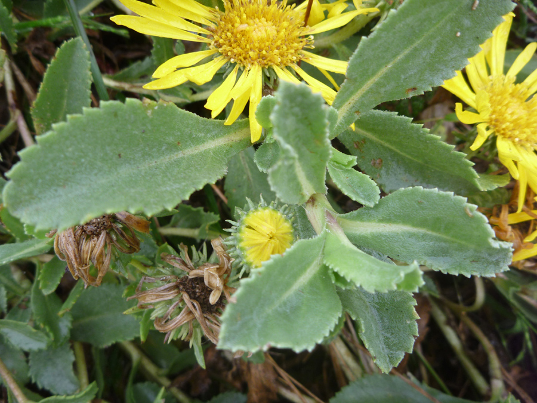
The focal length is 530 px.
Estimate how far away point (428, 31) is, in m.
0.101
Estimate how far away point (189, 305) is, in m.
0.105
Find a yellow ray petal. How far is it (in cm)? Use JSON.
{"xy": [156, 28], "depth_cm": 10.8}
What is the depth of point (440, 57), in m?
0.103
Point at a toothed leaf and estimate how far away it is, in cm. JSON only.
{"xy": [120, 163], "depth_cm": 9.1}
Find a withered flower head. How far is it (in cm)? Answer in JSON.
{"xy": [189, 293], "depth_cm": 10.8}
